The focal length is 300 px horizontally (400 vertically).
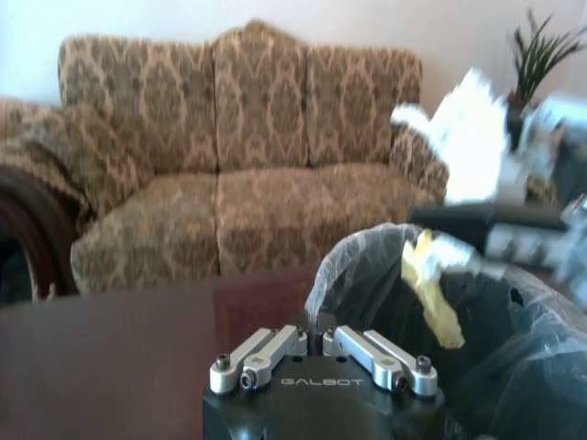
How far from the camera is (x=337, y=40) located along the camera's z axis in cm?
203.0

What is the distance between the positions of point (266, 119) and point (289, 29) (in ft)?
1.811

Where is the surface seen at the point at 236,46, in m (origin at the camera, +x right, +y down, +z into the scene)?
(-0.345, -0.737, 1.673)

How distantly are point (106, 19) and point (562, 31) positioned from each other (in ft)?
10.950

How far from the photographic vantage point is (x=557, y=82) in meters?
2.545

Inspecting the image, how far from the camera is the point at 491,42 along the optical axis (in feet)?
7.524

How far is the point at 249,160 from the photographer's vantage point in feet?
5.693

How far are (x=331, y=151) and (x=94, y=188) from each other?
1227mm

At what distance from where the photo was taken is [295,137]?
1794 mm

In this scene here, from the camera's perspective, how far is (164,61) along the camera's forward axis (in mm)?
1575

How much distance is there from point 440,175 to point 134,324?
1.356 m

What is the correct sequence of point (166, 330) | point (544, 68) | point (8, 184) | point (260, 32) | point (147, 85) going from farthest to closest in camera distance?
1. point (544, 68)
2. point (260, 32)
3. point (147, 85)
4. point (8, 184)
5. point (166, 330)

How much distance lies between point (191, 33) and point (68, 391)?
1693mm

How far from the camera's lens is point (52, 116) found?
3.821 feet

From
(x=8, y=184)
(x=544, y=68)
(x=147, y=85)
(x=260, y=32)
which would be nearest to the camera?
(x=8, y=184)

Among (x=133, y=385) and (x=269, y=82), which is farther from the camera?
(x=269, y=82)

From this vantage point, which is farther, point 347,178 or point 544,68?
point 544,68

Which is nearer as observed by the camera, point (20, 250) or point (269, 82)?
point (20, 250)

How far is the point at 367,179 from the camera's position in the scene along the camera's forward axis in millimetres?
1635

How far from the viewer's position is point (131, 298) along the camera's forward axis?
0.768 meters

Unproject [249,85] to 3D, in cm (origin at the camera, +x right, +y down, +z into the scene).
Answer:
(-27.1, -57.8, 169.7)

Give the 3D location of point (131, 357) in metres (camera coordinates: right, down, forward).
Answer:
(-0.356, 0.219, 0.635)

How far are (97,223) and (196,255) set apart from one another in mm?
407
